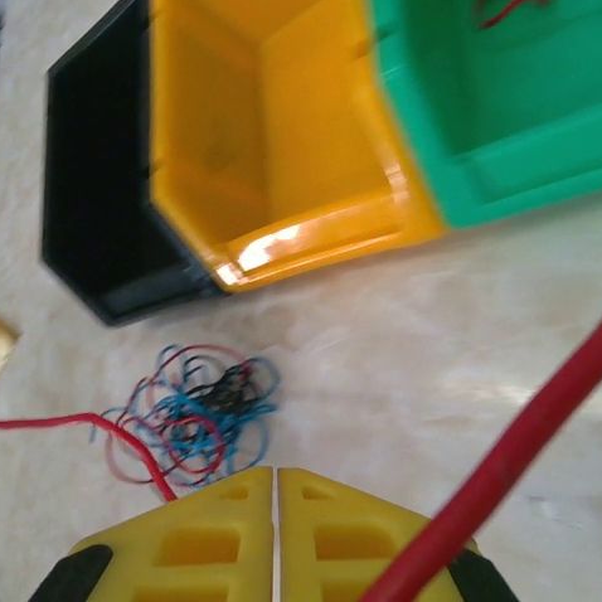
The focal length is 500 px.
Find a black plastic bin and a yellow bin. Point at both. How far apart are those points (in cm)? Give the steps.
Black plastic bin: pixel (108, 243), depth: about 35.5 cm
Yellow bin: pixel (285, 173), depth: about 28.9 cm
Offset in the image plane: about 12.9 cm
Depth offset = 35.5 - 28.9 = 6.6 cm
Total distance = sqrt(offset in the image plane^2 + depth offset^2) = sqrt(12.9^2 + 6.6^2) = 14.5 cm
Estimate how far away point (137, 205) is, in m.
0.376
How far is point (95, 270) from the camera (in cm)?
34.4
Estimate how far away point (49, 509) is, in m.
0.420
